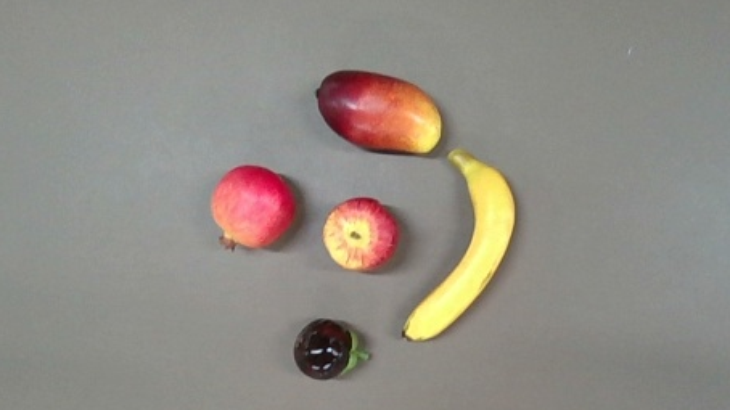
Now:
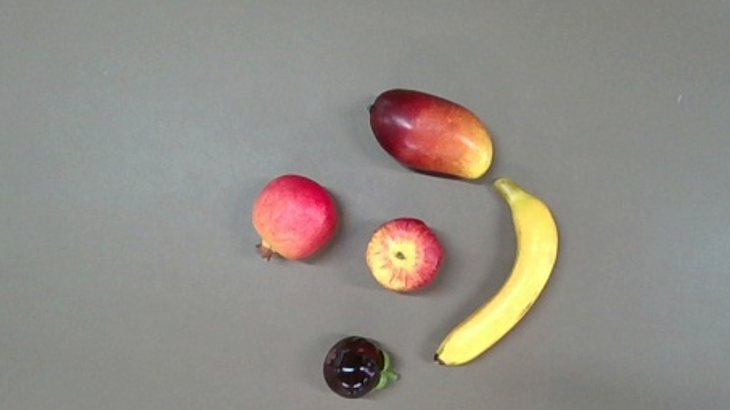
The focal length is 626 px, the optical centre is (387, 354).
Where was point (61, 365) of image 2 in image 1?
[53, 368]
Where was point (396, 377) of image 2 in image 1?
[367, 356]
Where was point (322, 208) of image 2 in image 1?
[276, 195]
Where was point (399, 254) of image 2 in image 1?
[353, 234]
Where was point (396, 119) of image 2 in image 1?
[341, 101]
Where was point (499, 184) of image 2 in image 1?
[452, 156]
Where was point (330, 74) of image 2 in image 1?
[278, 63]
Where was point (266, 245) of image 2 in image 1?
[227, 236]
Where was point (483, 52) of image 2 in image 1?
[426, 25]
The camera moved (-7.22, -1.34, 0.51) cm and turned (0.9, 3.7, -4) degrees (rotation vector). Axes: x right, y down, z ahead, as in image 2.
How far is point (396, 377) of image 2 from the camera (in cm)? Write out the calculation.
Same point in image 1: (367, 356)
Lens distortion: small
Without the rotation = (367, 356) rotated by (-0.9, -3.7, 4) degrees = (326, 363)
Disparity in x = 326 - 396 = -70 px
Pixels from centre = 326 - 387 = -61 px
Depth = (focal length · move right - pixels from centre · move ahead) / disparity = (626 · (-7.22) - (-61) · 0.51) / (-70) = (-4519.72 - (-31.11)) / (-70) = -4488.61 / (-70) = 64.1 cm
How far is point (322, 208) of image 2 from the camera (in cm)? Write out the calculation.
Same point in image 1: (276, 195)
Lens distortion: small
Without the rotation = (276, 195) rotated by (-0.9, -3.7, 4) degrees = (246, 195)
Disparity in x = 246 - 322 = -76 px
Pixels from centre = 246 - 387 = -141 px
Depth = (focal length · move right - pixels from centre · move ahead) / disparity = (626 · (-7.22) - (-141) · 0.51) / (-76) = (-4519.72 - (-71.91)) / (-76) = -4447.81 / (-76) = 58.5 cm
